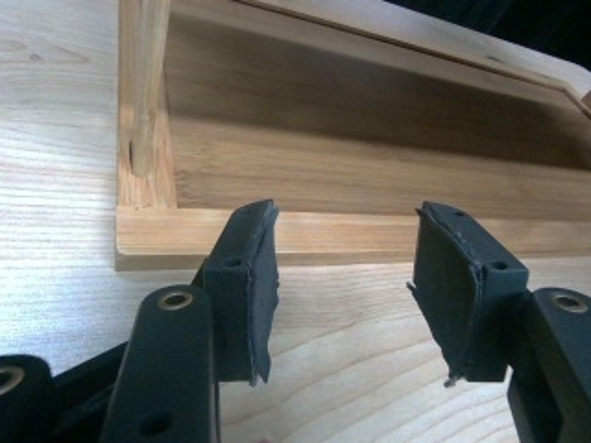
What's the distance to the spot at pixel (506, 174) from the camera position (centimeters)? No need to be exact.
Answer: It's about 27 cm away.
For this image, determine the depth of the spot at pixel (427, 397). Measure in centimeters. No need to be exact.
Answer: The depth is 15 cm.
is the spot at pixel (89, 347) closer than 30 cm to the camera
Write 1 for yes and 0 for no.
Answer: 1
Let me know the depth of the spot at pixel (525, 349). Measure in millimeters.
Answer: 70 mm.
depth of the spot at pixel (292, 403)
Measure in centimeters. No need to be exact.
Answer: 13 cm or so.
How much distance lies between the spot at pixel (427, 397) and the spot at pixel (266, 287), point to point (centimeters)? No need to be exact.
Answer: 9 cm or so.
